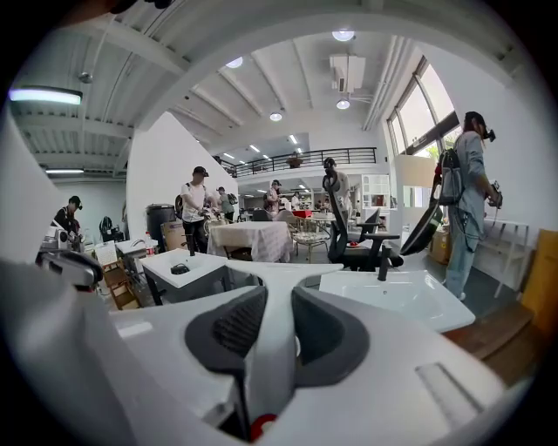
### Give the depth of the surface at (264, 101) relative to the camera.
4.465 meters.

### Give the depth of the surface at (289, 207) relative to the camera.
3.470 meters.

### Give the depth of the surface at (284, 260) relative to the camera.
1.577 meters.

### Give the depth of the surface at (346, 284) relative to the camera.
0.538 meters.

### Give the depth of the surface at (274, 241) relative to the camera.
1.274 meters.

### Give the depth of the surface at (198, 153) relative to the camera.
3.158 meters.

